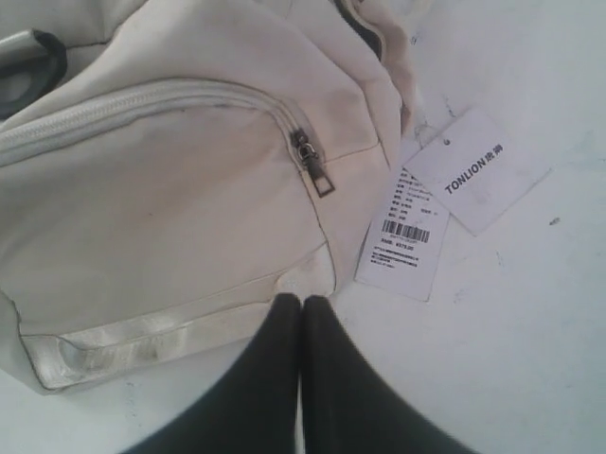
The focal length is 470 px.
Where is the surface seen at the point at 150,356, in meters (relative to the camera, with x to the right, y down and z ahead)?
(-0.097, 0.096, 0.302)

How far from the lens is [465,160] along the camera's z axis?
32.3 centimetres

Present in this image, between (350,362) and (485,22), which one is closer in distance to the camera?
(350,362)

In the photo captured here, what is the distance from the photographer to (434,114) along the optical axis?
1.109ft

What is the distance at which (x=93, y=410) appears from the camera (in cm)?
31.4

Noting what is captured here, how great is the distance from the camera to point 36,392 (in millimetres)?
326

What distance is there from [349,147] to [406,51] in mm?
73

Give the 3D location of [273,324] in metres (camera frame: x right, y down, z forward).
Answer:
(-0.006, 0.025, 0.098)

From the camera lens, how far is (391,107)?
0.27 m

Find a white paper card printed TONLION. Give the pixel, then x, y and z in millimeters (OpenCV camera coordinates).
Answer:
[478, 170], at (120, -24, 319)

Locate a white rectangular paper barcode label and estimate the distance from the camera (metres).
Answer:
(402, 241), 0.312 metres

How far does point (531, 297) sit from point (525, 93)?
5.67 inches

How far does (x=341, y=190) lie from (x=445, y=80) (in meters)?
0.15

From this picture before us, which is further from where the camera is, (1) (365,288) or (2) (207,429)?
(1) (365,288)

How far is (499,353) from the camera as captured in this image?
27.8cm

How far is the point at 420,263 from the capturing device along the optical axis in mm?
305

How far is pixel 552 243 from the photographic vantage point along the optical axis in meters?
0.29

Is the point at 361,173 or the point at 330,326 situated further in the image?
the point at 361,173

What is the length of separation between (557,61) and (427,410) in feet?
0.84
